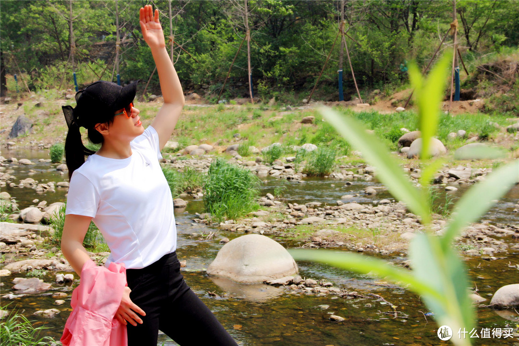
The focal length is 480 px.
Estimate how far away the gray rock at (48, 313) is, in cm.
445.7
